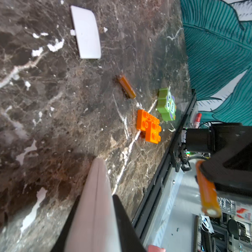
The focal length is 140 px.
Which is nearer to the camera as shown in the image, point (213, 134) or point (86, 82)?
point (86, 82)

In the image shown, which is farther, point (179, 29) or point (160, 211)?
point (179, 29)

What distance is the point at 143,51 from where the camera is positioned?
0.907 ft

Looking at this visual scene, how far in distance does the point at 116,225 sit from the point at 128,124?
0.163m

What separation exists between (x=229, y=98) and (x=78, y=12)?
674mm

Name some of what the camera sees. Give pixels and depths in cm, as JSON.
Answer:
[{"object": "green owl toy", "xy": [166, 104], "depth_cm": 31.8}, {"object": "orange studded brick", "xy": [150, 128], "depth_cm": 25.1}]

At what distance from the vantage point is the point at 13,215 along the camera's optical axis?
9.1 centimetres

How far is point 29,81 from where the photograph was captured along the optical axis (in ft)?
0.327

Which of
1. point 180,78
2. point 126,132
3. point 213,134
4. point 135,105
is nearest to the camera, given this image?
point 126,132

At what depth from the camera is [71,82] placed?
135 mm

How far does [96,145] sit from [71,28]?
0.121 m

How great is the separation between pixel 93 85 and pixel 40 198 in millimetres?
119

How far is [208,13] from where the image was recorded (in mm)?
546

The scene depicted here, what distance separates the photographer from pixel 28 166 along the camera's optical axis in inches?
3.91

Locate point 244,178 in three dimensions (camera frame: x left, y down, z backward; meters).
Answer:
(-0.082, 0.035, -0.122)

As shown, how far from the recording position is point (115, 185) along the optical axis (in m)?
0.197

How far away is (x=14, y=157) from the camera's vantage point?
0.091 meters

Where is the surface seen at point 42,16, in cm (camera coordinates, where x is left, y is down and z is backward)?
(7.3, -9.0, -10.9)
